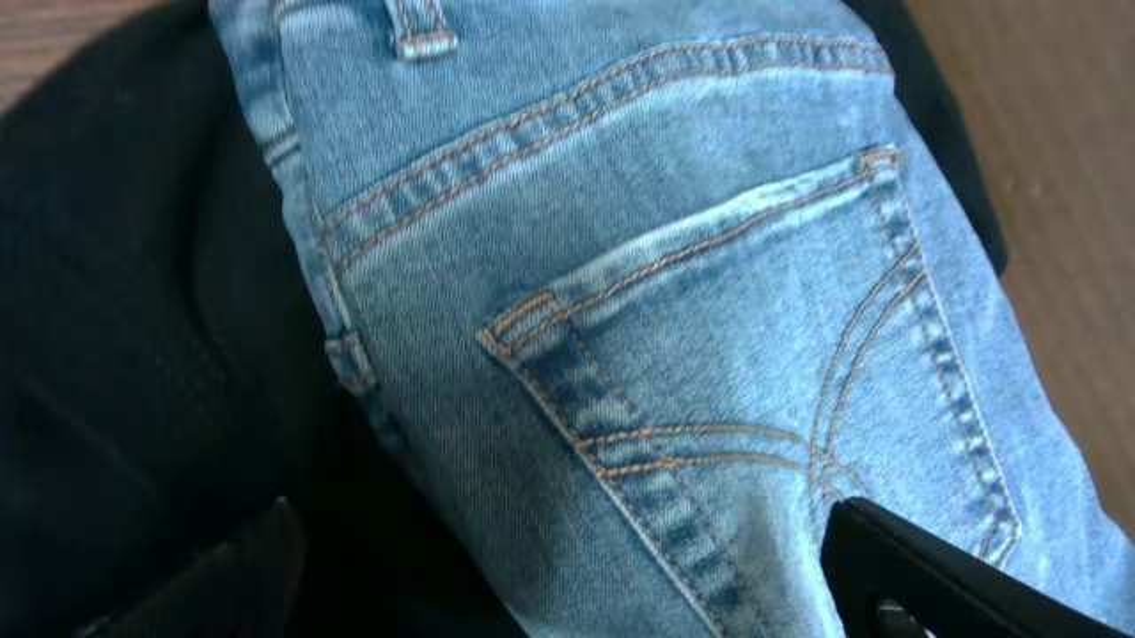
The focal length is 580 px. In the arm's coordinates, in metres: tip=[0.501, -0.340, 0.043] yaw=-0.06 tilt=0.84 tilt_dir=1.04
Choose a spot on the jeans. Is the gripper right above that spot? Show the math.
Jeans: pixel (676, 342)
Going straight down, the gripper lands at: (508, 520)
Offset right in the image ≈ 0.035 m
Offset up in the image ≈ 0.038 m
Image right, in the arm's axes = (cos(yaw), sin(yaw)) = (cos(-0.06), sin(-0.06)) = (0.998, -0.060)
Image up, in the arm's axes = (-sin(yaw), cos(yaw)) = (0.060, 0.998)
Move = offset right · image right + offset up · image up = 0.035 · (0.998, -0.060) + 0.038 · (0.060, 0.998) = (0.037, 0.036) m
Goal = tip + move = (0.501, -0.340) + (0.037, 0.036) = (0.538, -0.304) m
Distance to move = √(0.037² + 0.036²) = 0.052 m
Lined up (within 0.02 m)? 0.052 ≥ 0.02, so no
